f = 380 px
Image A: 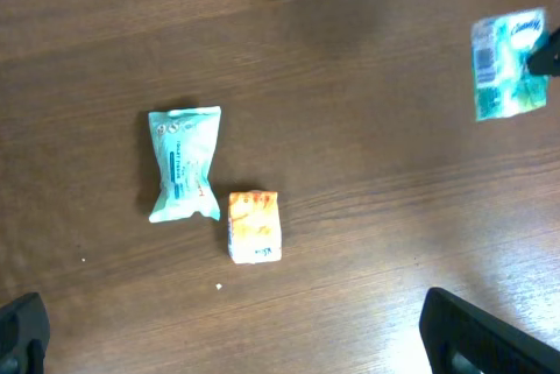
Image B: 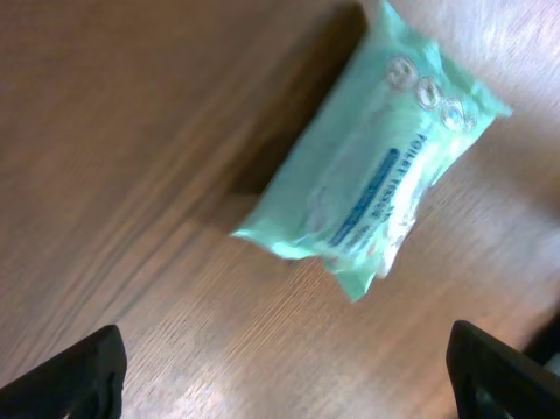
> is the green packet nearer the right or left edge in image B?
right
